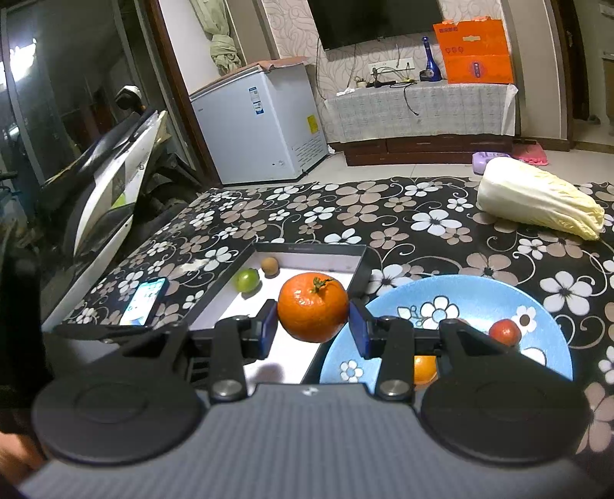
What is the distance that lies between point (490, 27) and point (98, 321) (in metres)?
1.919

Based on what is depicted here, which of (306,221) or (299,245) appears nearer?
(299,245)

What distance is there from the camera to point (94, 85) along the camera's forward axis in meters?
1.724

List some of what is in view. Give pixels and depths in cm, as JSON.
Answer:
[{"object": "blue flowered plate", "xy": [453, 296], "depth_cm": 25.1}, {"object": "small red fruit", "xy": [505, 332], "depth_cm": 18.3}, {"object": "box", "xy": [338, 265], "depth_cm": 35.6}]

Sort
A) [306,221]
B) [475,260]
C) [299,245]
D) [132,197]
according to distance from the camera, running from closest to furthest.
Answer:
[475,260]
[299,245]
[306,221]
[132,197]

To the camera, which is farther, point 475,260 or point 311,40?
point 311,40

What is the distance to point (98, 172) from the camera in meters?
0.926

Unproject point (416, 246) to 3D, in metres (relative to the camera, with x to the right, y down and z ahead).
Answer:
(0.139, 0.013, 0.362)

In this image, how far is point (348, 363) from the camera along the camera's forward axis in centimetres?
22.7

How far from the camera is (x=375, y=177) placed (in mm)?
1737

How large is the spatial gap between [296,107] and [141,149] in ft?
4.014

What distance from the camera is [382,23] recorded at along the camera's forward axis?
5.080 feet

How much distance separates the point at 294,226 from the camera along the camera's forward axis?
50.8 centimetres

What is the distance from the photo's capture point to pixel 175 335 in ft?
0.262

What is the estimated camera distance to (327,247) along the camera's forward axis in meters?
0.348

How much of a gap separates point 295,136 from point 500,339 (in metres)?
1.964

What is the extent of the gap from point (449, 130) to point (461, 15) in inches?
35.23

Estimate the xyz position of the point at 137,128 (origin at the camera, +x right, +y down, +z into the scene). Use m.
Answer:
(-0.797, -0.495, 1.058)
